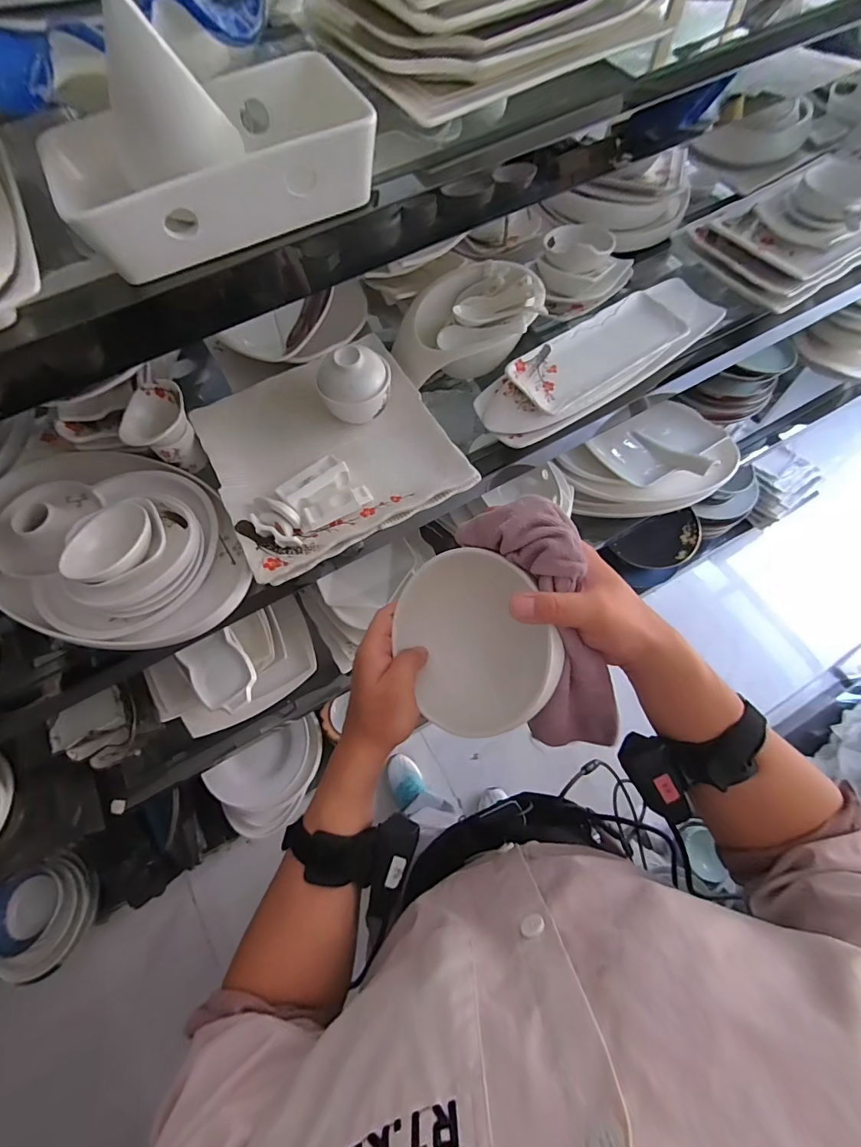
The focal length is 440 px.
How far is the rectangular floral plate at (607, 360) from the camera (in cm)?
71.1
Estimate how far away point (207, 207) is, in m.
0.337
